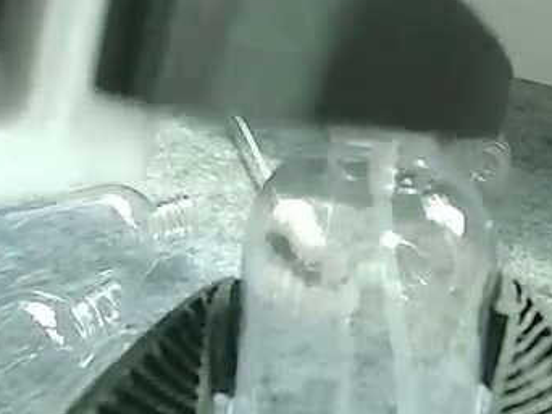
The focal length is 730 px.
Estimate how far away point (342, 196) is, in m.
0.113
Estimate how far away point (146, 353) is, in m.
0.102
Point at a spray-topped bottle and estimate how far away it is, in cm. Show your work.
Position in the image: (370, 253)
Edge pixels: (241, 331), (478, 354)
Size in pixels = √((478 - 241)² + (354 - 331)²) = 238 px
Real size ≈ 3.9 cm
Distance = focal length × real size / size in pixels = 730 × 3.9 / 238 = 12.0 cm
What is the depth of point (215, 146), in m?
0.385
